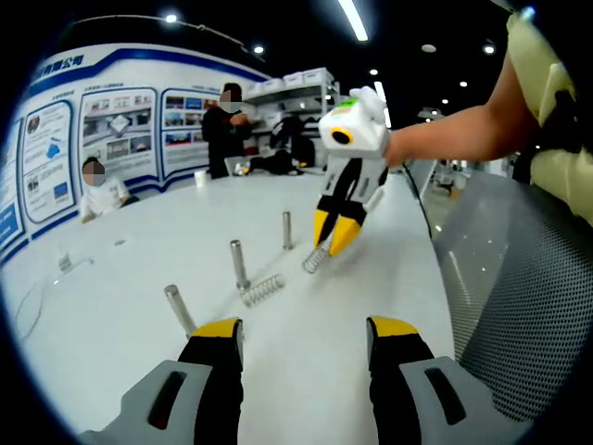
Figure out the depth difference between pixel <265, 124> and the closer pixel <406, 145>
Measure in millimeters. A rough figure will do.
2189
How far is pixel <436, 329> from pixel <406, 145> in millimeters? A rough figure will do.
247
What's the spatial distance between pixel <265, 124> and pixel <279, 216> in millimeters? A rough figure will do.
2467
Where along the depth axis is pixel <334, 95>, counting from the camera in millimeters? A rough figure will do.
2268
